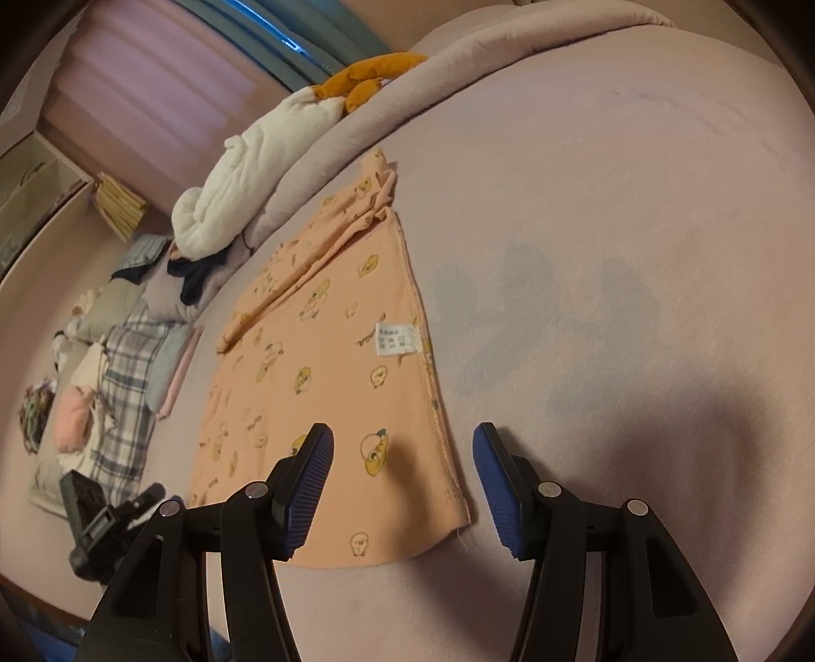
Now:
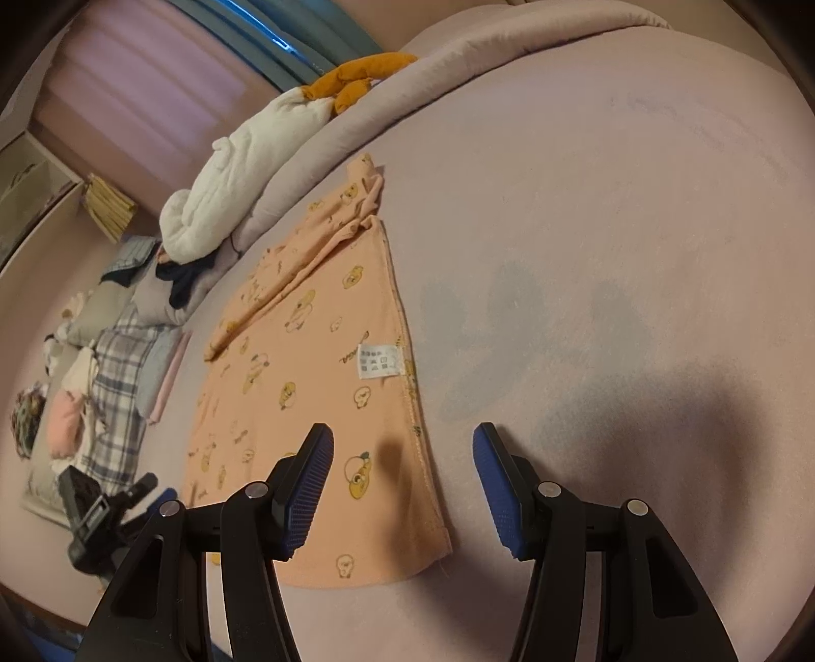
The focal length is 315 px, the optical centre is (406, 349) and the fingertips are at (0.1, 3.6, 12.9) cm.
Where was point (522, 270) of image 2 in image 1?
[532, 250]
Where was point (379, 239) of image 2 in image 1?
[393, 229]
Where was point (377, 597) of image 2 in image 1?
[391, 575]
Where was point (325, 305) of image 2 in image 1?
[341, 293]
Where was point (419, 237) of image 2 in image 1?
[433, 226]
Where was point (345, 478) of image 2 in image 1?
[361, 456]
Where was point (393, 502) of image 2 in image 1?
[408, 478]
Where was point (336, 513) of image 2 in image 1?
[351, 492]
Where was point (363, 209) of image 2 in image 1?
[378, 201]
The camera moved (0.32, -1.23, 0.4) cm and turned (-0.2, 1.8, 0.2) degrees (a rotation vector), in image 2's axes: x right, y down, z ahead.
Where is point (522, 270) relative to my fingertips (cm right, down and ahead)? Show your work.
Same point in image 1: (532, 250)
Lens distortion: too large to triangulate
Depth: about 15.3 cm
Right of the camera: about 6.0 cm
Down from the camera: about -4.1 cm
Offset = (right, down, depth) - fingertips = (6.0, -4.1, 15.3) - (0.1, 3.6, 12.9) = (5.9, -7.7, 2.4) cm
Between the fingers? no
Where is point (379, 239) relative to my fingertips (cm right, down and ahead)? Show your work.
Same point in image 1: (393, 229)
Lens distortion: too large to triangulate
Depth: about 25.6 cm
Right of the camera: about -2.3 cm
Down from the camera: about -9.4 cm
Offset = (right, down, depth) - fingertips = (-2.3, -9.4, 25.6) - (0.1, 3.6, 12.9) = (-2.4, -13.0, 12.7) cm
Between the fingers? no
